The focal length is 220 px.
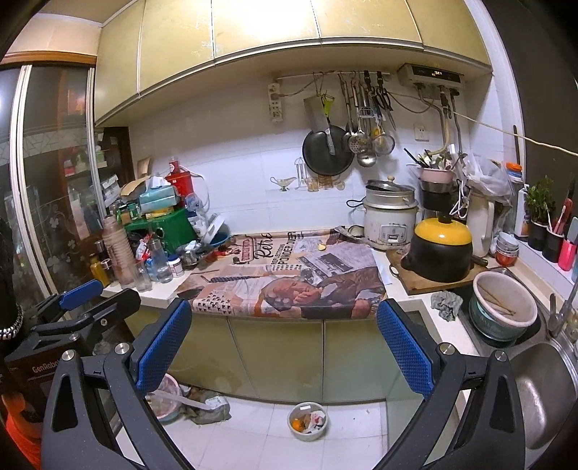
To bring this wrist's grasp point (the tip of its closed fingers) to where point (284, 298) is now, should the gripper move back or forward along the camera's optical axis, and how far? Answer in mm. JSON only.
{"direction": "forward", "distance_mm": 570}

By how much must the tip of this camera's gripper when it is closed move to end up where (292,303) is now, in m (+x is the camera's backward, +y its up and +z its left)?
(-0.544, -0.162, -0.031)

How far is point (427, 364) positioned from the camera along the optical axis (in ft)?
0.210

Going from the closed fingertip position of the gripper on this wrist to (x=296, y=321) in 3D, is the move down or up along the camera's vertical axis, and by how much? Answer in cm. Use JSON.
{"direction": "down", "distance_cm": 23.2}

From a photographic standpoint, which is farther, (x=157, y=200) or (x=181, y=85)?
(x=157, y=200)

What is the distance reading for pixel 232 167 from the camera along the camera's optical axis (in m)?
1.105

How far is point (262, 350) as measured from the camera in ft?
2.568

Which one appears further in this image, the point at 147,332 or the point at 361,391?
the point at 361,391

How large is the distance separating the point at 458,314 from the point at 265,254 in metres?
0.826

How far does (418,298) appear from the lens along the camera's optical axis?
0.582 metres

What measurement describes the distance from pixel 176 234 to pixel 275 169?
0.586 metres

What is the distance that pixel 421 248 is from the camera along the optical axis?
64.2cm

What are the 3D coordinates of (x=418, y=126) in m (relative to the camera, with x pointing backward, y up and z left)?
(-0.856, 0.565, -0.682)

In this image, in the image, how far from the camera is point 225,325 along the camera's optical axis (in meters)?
0.755

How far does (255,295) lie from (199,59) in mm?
946

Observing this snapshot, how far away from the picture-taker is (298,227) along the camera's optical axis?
3.853 ft

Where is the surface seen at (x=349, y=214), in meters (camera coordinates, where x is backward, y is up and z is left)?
(-1.105, 0.125, -0.344)

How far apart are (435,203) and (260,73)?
1.003m

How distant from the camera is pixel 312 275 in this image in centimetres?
81.2

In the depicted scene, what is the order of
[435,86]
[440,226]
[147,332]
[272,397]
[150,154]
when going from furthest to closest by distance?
[150,154] > [272,397] > [435,86] > [440,226] > [147,332]

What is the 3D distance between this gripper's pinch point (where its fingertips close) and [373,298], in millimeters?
594

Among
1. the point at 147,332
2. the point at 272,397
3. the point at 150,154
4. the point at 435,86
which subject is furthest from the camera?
the point at 150,154

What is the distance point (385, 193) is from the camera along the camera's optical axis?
31.58 inches

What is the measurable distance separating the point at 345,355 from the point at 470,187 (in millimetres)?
826

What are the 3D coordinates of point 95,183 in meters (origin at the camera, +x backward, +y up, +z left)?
(-0.903, 0.317, 1.062)

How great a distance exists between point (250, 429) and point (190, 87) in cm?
173.0
